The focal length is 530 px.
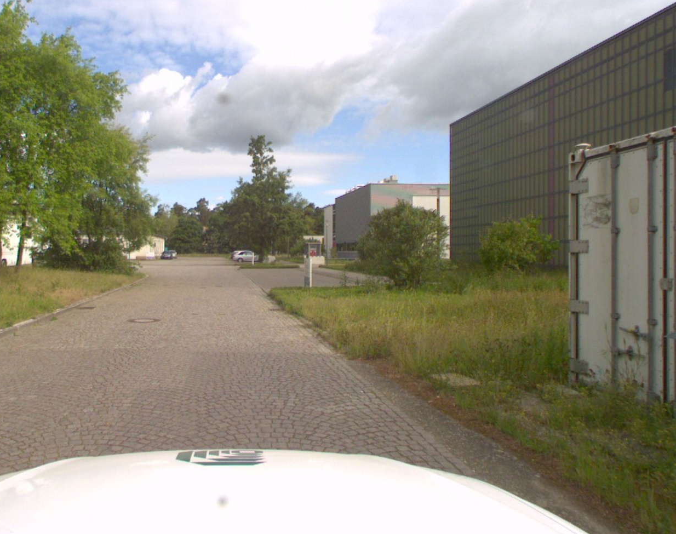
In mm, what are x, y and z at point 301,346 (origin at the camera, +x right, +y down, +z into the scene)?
(-667, 1261, 8646)

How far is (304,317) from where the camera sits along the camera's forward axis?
1288 centimetres

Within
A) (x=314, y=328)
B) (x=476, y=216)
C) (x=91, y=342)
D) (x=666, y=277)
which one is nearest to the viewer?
(x=666, y=277)

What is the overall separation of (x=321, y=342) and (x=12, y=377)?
5.07 m

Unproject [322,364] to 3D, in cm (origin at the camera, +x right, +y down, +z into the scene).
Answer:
(-29, 130, 739)

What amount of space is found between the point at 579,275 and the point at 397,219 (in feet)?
41.9

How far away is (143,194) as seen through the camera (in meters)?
25.5

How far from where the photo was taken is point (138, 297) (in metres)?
17.8

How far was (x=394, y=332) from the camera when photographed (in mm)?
7512

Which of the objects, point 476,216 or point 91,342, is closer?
point 91,342

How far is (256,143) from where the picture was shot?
56.4 metres

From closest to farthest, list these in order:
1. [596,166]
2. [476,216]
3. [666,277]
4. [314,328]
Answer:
[666,277] < [596,166] < [314,328] < [476,216]

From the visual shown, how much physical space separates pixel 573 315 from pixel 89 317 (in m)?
10.2

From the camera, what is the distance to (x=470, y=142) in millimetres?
37712

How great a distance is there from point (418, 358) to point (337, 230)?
6842 centimetres

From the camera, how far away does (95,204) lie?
93.3ft

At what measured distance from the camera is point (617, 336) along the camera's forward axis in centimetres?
595

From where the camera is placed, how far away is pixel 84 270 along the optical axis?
25.7 m

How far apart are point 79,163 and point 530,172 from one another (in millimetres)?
23565

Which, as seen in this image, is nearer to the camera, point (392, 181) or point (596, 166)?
point (596, 166)

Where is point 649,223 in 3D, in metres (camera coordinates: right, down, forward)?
(2.64, -0.39, 5.52)

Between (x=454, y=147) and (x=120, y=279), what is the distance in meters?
25.9
